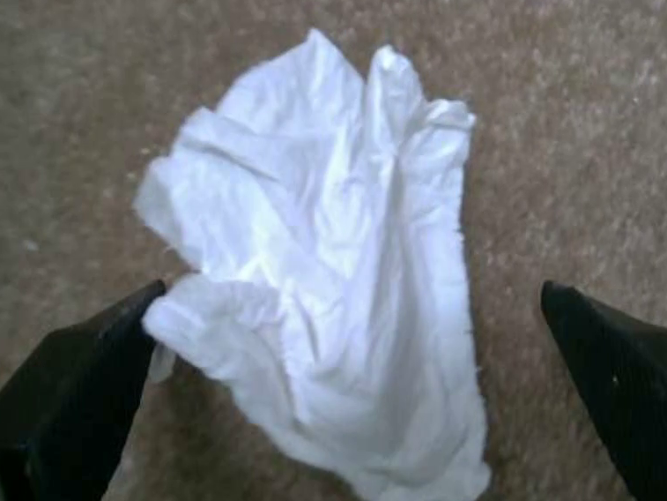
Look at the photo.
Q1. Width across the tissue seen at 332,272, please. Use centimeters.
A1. 7.3 centimeters

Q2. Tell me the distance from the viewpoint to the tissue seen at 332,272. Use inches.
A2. 4.3 inches

